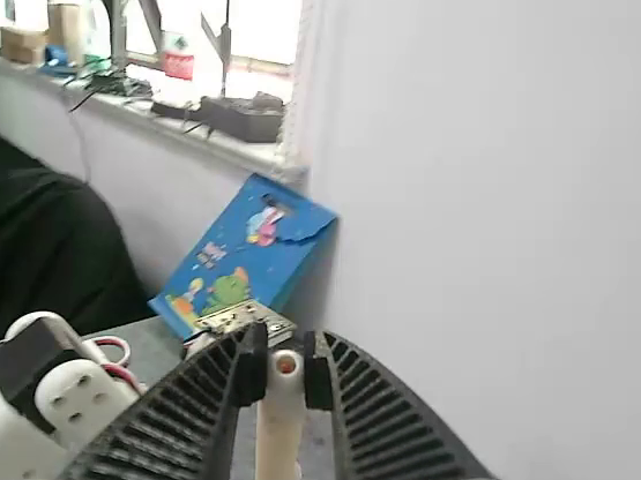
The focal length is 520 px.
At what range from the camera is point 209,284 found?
759mm

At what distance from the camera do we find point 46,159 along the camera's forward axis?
1.491 metres

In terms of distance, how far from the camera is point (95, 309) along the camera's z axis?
825 mm

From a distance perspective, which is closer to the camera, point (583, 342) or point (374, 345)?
point (583, 342)

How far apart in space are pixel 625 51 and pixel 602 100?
0.144ft

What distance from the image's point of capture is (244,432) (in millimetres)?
599

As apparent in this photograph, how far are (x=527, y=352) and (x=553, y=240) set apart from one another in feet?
0.414

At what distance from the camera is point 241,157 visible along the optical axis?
0.823 m

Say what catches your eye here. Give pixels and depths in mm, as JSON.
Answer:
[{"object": "stick", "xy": [280, 429], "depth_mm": 130}]

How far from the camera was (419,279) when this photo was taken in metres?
0.639

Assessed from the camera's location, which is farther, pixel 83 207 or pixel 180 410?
pixel 83 207

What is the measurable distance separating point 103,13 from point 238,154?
2.995ft

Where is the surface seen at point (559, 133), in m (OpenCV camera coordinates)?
(0.230, -0.103, 0.500)

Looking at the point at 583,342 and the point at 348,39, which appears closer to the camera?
the point at 583,342

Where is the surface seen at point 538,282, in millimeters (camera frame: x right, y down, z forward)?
(225, 43, 537)

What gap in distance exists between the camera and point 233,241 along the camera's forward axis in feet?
2.545

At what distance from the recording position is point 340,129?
2.267ft

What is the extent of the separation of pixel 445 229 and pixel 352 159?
0.522ft
